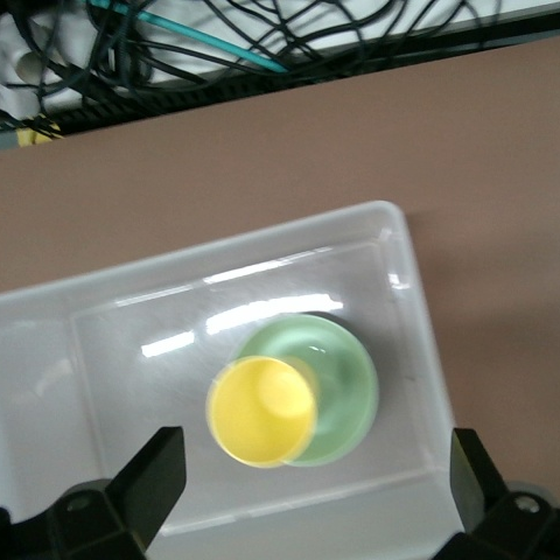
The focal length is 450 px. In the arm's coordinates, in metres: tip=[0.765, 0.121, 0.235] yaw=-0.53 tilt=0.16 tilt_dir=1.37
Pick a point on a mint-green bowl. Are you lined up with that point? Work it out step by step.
Mint-green bowl: at (336, 379)
Going straight down, the gripper lands at: (350, 373)
Offset right in the picture: about -0.013 m
Offset up in the picture: about -0.006 m
Picture right, in the arm's axes = (cos(yaw), sin(yaw)) = (cos(-0.53), sin(-0.53)) = (0.863, -0.506)
Picture up, in the arm's axes = (-sin(yaw), cos(yaw)) = (0.506, 0.863)
Move = offset right * picture right + offset up * picture up = -0.013 * (0.863, -0.506) + (-0.006) * (0.506, 0.863) = (-0.014, 0.001) m
Goal = tip + move = (0.765, 0.121) + (-0.014, 0.001) = (0.751, 0.122) m
Length of the move = sqrt((-0.014)^2 + 0.001^2) = 0.014 m
Lined up (within 0.02 m)? 0.014 < 0.02, so yes
